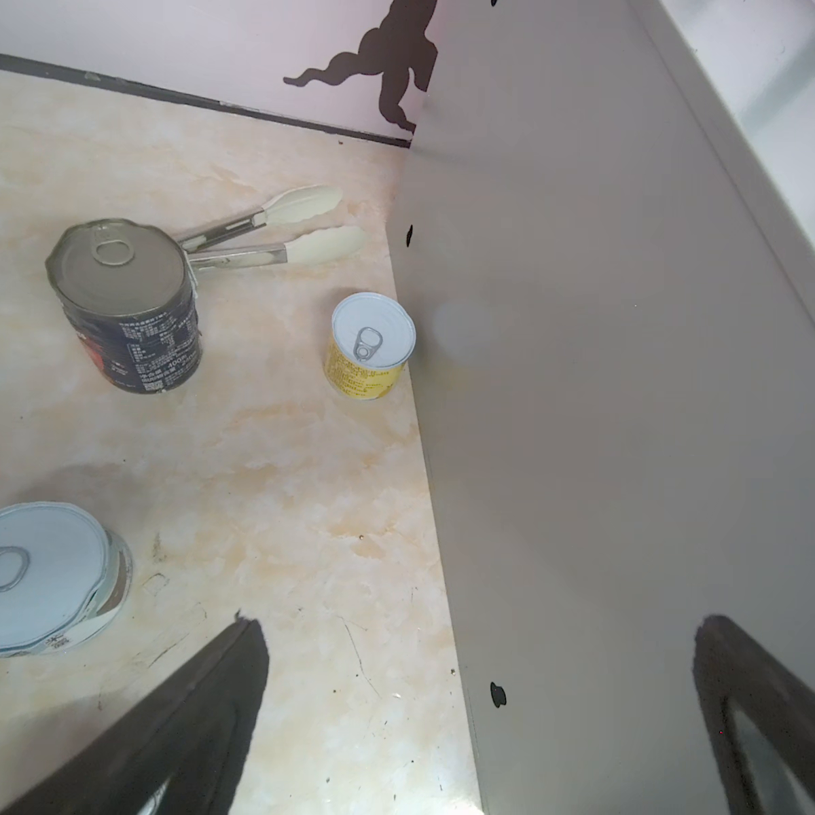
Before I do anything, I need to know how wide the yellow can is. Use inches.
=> Somewhere near 2.7 in.
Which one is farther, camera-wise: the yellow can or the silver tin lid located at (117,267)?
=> Farther: the yellow can
